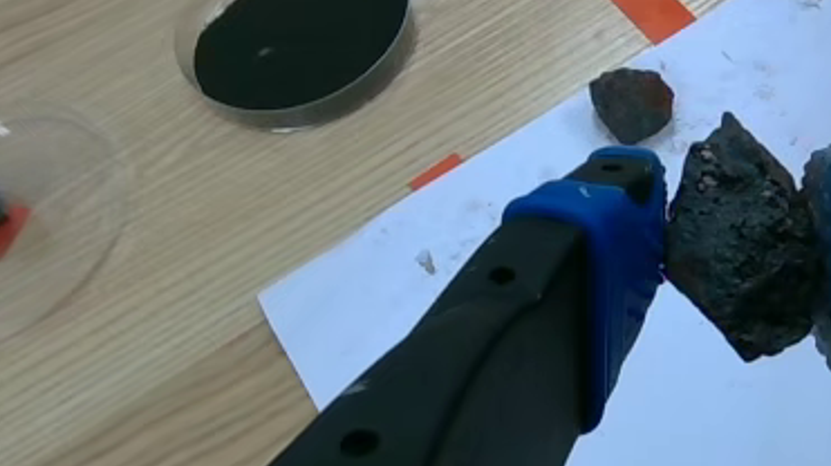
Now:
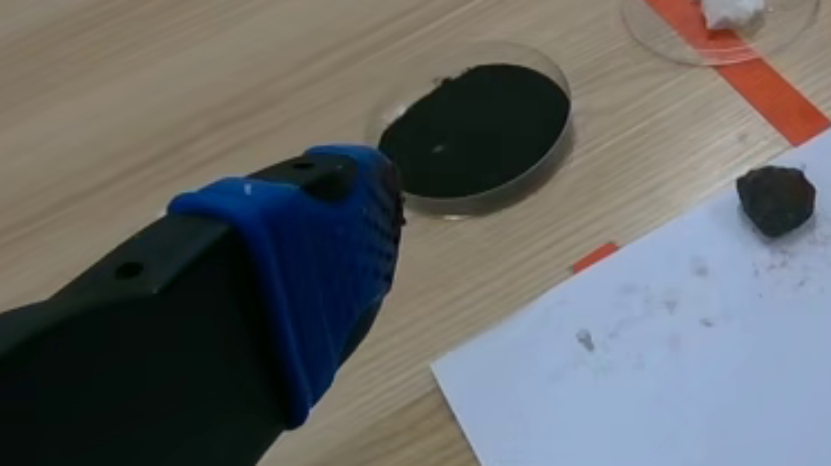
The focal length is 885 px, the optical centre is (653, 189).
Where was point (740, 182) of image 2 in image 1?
[593, 86]
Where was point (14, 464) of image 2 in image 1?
on the gripper
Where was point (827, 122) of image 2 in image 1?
[690, 16]
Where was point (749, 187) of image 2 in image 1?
[602, 91]
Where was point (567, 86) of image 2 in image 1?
out of view
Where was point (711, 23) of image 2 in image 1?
out of view
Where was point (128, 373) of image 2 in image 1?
on the gripper
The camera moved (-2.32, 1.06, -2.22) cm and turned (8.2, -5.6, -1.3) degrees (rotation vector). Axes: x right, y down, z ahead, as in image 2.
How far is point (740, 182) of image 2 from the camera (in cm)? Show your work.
Same point in image 1: (593, 86)
Lens distortion: small
Corrected for the turn = (593, 86) rotated by (-8.2, 5.6, 1.3) degrees = (681, 213)
Parallax in x = 681 - 740 = -59 px
Pixels from centre = 681 - 653 = 28 px
Depth = (focal length · move right - pixels from centre · move ahead) / parallax = (885 · (-2.32) - 28 · (-2.22)) / (-59) = (-2053.2 - (-62.16)) / (-59) = -1991.04 / (-59) = 33.7 cm
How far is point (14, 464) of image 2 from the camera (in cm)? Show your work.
Same point in image 1: it moves with the camera, so can't triangulate
Depth ≈ 6.3 cm
